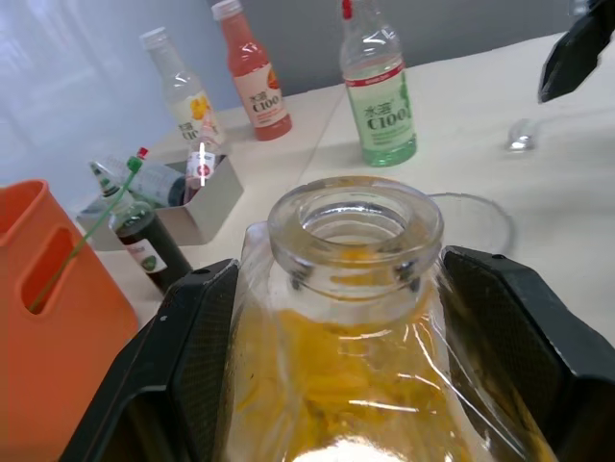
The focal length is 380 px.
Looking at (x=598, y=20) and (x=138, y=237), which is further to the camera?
(x=138, y=237)

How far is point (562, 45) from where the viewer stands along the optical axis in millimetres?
203

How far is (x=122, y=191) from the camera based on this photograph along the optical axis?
11.68 inches

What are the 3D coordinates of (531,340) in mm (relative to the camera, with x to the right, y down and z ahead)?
(38, 18, 62)

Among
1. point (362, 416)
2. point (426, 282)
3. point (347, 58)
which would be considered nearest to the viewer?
point (362, 416)

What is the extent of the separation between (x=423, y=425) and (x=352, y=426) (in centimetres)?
1.3

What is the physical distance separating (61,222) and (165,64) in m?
0.33

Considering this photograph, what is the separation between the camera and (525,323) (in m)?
0.06

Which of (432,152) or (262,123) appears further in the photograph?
(262,123)

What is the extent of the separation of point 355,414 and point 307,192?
0.182ft

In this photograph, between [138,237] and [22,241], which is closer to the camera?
[22,241]

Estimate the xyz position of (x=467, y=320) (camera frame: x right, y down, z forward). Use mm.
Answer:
(35, 19, 82)

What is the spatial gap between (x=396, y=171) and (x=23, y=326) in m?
0.35

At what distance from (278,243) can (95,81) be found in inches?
34.56

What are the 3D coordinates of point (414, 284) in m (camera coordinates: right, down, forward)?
(0.024, 0.012, 0.085)

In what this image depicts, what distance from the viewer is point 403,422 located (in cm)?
6.7

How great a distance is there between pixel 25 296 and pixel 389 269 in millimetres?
228

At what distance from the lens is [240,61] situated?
20.98 inches

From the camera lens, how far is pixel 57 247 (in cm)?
25.4

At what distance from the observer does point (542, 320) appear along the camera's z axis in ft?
0.20

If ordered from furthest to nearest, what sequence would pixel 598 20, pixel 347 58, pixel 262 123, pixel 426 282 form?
pixel 262 123 → pixel 347 58 → pixel 598 20 → pixel 426 282

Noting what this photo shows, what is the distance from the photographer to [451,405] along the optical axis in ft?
0.23

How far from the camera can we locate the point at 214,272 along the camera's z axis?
82 mm
